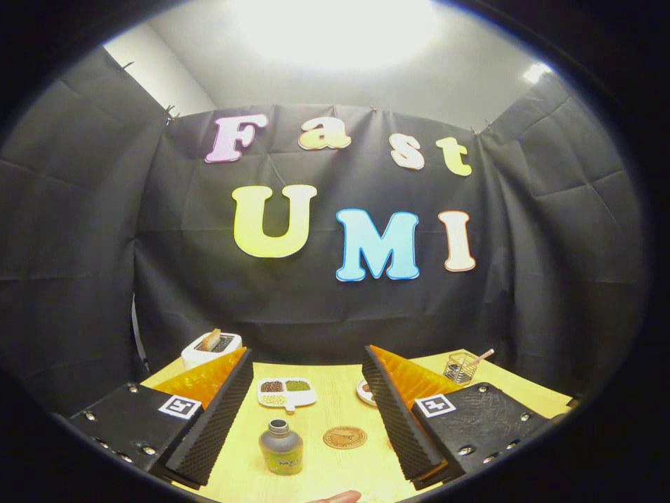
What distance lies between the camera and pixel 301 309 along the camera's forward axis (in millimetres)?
752

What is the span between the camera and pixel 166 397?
5.3 cm

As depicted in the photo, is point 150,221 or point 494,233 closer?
point 150,221

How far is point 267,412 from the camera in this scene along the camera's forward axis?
1.230ft

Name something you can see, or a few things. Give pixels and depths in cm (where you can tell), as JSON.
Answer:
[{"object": "wire basket", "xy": [460, 367]}, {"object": "wooden table", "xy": [338, 408], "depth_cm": 40.5}, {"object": "small grey bottle", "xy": [280, 448]}, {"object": "round brown coaster", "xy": [345, 438]}, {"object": "white toaster", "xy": [210, 347], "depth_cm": 45.5}]

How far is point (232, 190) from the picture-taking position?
2.549 feet

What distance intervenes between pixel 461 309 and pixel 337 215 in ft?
2.286

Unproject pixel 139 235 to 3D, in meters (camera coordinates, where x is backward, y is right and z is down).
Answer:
(-0.683, -0.788, -0.089)

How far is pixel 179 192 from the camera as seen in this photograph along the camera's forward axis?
2.420ft

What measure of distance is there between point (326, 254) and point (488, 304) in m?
0.829

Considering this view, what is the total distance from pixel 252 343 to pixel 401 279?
606 mm

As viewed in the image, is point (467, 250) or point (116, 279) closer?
point (116, 279)

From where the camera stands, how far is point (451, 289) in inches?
34.00

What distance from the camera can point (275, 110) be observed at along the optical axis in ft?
2.849

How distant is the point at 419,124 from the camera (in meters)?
0.991

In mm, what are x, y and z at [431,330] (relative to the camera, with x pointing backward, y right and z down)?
(-824, 402, 357)

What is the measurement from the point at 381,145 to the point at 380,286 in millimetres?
693

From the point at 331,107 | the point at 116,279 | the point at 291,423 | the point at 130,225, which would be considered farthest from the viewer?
the point at 331,107
